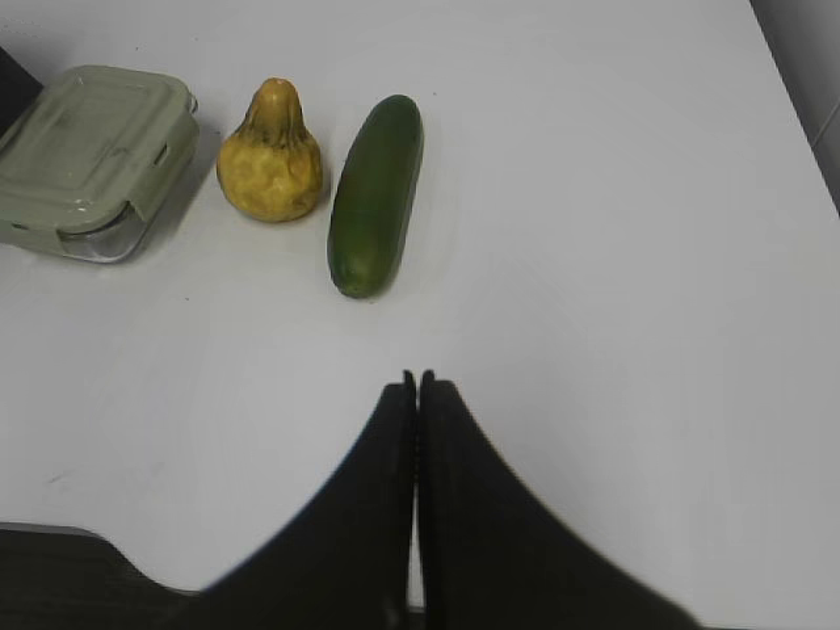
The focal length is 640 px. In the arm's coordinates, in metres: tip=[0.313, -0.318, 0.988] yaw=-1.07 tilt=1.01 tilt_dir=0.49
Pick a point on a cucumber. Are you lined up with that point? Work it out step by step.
Cucumber: pixel (374, 194)
Where the gripper would land, going straight down: (403, 600)
Gap right in the image ≈ -0.017 m
Gap up in the image ≈ 0.229 m
Image right, in the arm's axes = (cos(yaw), sin(yaw)) = (cos(-1.07), sin(-1.07)) = (0.480, -0.877)
Image up, in the arm's axes = (-sin(yaw), cos(yaw)) = (0.877, 0.480)
Move = gap right × image right + gap up × image up = -0.017 × (0.480, -0.877) + 0.229 × (0.877, 0.480) = (0.193, 0.125) m
Goal = tip + move = (0.313, -0.318) + (0.193, 0.125) = (0.506, -0.193) m
Distance to move = √(0.193² + 0.125²) = 0.230 m
Lined up (within 0.02 m)? 0.230 ≥ 0.02, so no
